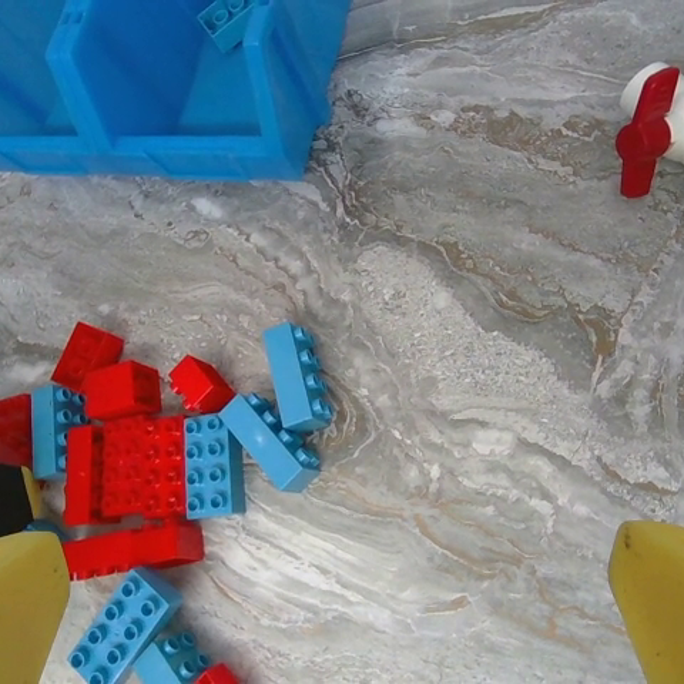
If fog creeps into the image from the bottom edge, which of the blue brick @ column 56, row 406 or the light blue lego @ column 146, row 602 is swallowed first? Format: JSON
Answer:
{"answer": "the light blue lego"}
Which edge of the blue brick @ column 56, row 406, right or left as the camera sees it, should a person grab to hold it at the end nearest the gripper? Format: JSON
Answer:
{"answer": "right"}
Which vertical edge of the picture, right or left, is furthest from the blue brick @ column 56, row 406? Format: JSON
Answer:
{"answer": "right"}
